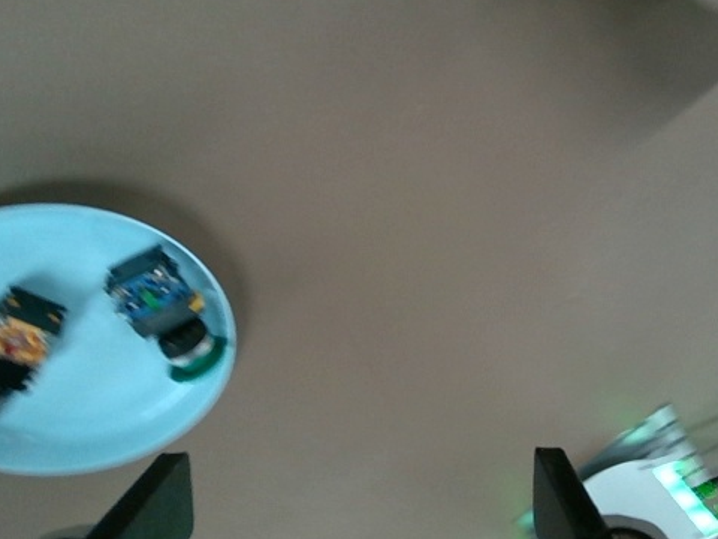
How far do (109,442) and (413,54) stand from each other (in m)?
0.317

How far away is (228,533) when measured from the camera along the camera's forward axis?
488mm

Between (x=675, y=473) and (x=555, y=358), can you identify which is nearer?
(x=555, y=358)

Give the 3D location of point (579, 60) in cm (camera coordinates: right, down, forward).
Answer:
(14.4, -13.7, 36.2)

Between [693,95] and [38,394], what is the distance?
48.8cm

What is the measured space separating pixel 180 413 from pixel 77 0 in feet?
0.833

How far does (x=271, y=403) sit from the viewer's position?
0.434 meters

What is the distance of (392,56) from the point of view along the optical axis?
0.331 meters

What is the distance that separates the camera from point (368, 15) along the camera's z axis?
316 millimetres

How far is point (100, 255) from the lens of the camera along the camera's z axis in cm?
34.1

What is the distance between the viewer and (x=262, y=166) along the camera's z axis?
34.4cm

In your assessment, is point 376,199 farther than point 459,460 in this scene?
No

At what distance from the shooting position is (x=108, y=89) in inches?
11.90

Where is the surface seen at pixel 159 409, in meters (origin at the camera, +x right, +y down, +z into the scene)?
(-0.133, 0.093, 0.403)

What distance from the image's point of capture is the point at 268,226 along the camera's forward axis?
364 millimetres

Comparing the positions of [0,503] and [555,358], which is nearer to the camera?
[0,503]

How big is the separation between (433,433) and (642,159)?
279mm

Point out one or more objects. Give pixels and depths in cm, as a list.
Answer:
- orange switch (3, 346): 32.3 cm
- blue-and-black component (160, 298): 33.3 cm
- light blue plate (69, 387): 38.1 cm
